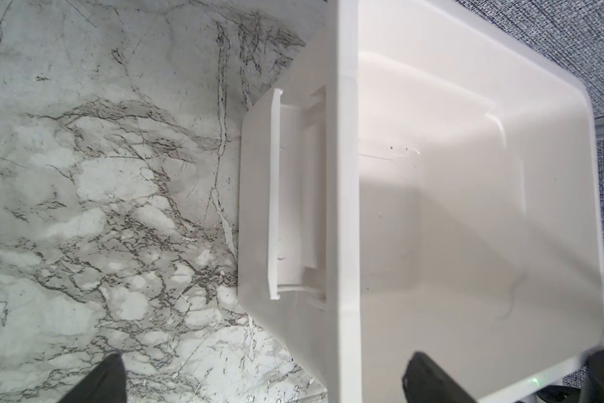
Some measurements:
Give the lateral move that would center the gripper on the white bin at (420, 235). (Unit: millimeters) Right: 210 mm
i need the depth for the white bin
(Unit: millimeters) 414 mm
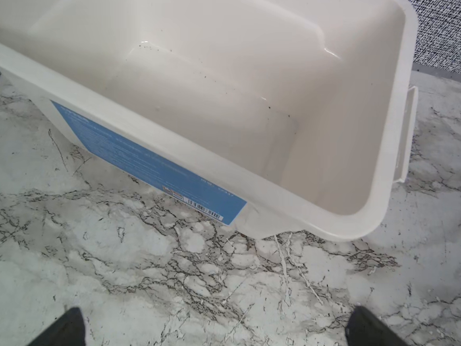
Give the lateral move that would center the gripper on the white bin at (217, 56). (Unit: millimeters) Right: 9 mm
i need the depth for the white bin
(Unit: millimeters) 370 mm
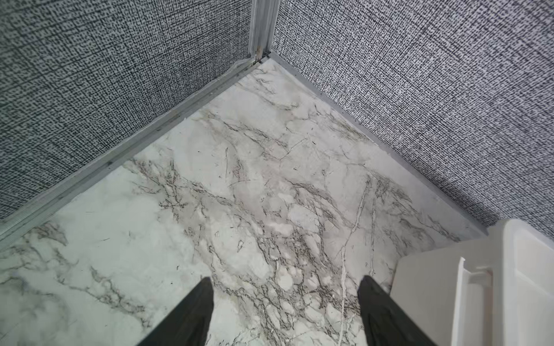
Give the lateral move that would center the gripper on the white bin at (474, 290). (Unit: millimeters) Right: 184 mm
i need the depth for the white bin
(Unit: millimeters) 187 mm
